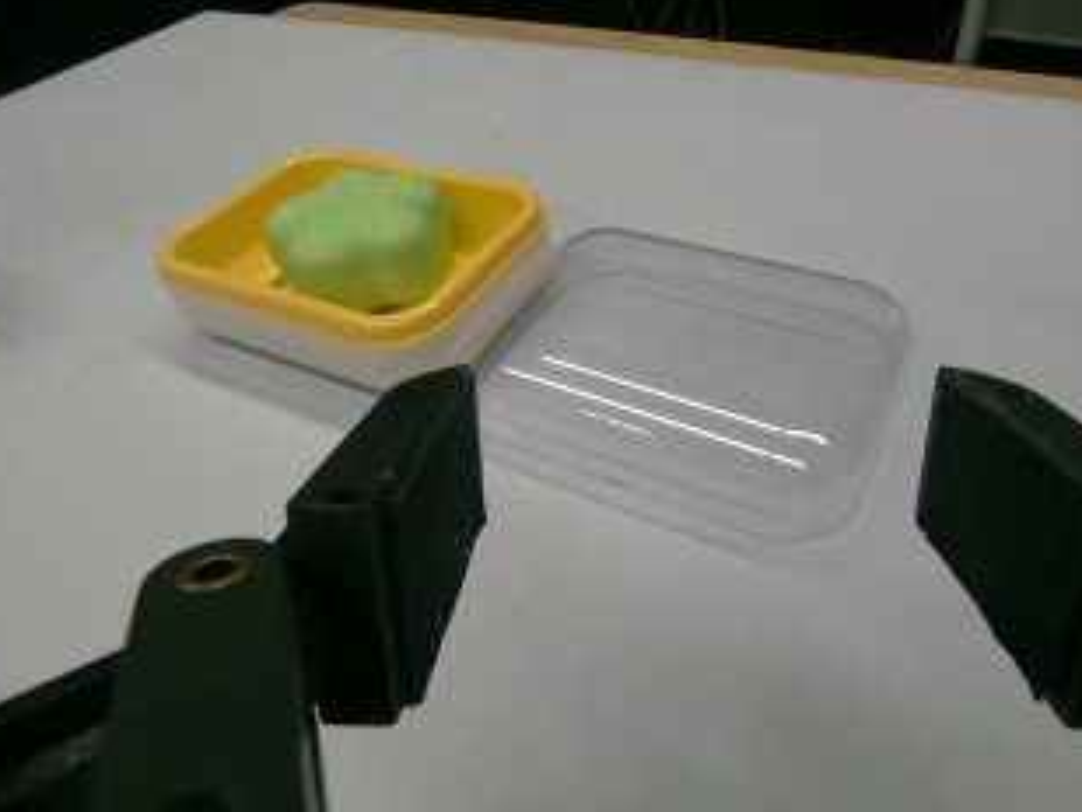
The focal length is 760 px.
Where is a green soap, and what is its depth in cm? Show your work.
Location: (355, 232)
Edge pixels: (267, 241), (449, 241)
Apparent size = 449 − 267 = 182 px
Actual size ≈ 6.2 cm
Depth = focal length × actual size / apparent size = 760 × 6.2 / 182 = 25.9 cm
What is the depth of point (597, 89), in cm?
43.1
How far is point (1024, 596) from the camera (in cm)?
8.0
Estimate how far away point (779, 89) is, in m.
0.412
